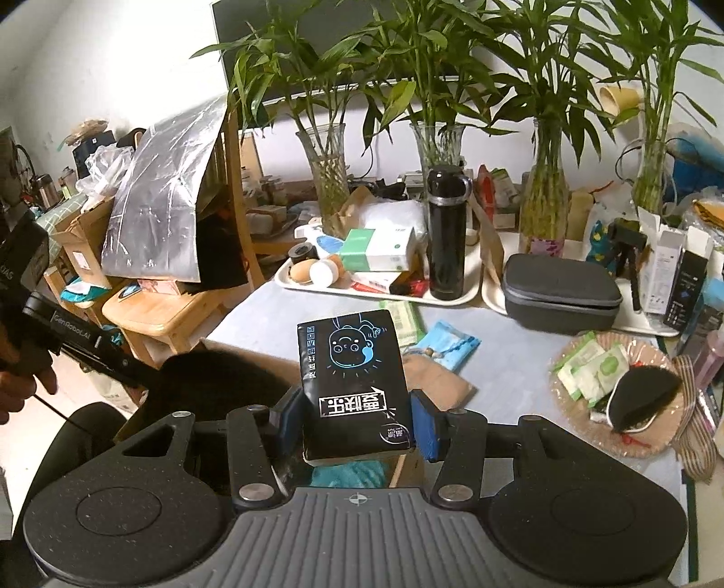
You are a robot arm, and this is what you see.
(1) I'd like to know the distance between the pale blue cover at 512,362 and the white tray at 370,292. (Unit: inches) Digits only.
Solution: 11.5
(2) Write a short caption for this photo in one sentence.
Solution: A gripper holds up a black package with a cartoon face above a cluttered table with tall plants in vases.
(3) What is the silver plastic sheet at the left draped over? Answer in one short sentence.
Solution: The silver plastic sheet is draped over a wooden chair.
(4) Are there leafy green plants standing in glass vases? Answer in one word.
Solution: Yes
